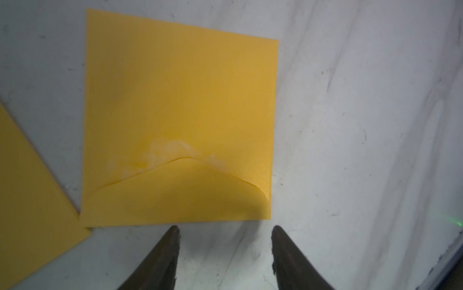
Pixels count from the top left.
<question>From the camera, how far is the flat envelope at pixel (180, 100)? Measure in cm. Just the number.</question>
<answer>9.7</answer>
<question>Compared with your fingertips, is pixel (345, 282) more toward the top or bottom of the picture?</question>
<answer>bottom</answer>
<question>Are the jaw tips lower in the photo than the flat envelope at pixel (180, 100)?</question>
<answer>yes</answer>
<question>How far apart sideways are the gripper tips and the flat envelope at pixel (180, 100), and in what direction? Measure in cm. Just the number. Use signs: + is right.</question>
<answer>-2.8</answer>
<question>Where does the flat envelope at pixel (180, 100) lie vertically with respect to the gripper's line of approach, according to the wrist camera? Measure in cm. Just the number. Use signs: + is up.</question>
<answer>6.5</answer>
